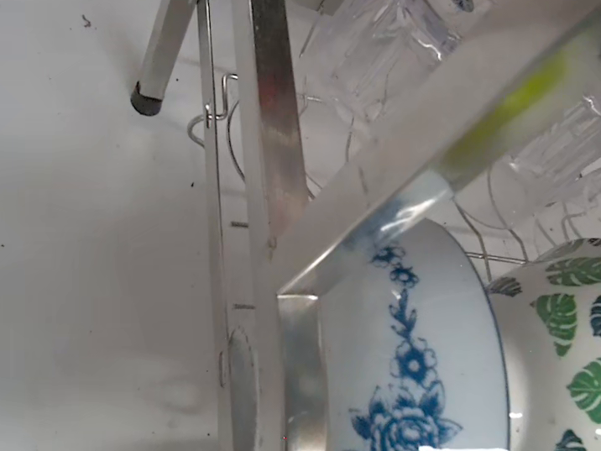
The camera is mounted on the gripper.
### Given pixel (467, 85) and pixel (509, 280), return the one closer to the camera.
pixel (467, 85)

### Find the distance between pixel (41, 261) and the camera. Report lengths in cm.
25.4

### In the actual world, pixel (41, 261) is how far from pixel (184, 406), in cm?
8.9

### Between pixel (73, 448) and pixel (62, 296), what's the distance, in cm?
6.3

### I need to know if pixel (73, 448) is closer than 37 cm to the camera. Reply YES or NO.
YES

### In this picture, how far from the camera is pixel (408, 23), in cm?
22.6

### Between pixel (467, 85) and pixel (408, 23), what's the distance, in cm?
15.7

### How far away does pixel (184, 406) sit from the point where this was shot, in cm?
25.5

